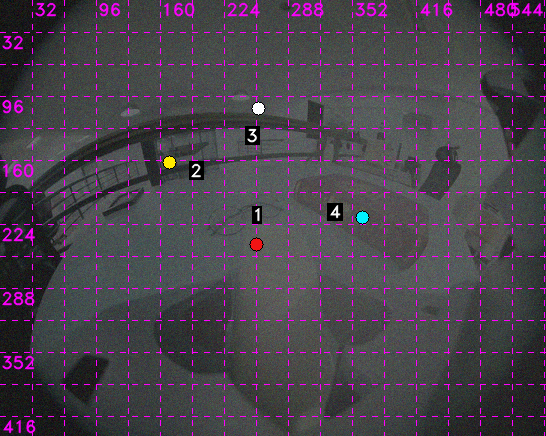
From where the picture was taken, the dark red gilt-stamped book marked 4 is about 14.9 cm away.
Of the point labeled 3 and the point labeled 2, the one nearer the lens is the point labeled 3.
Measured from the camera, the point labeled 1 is 8.1 cm away.
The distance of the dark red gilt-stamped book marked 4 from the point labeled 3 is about 555.8 cm.
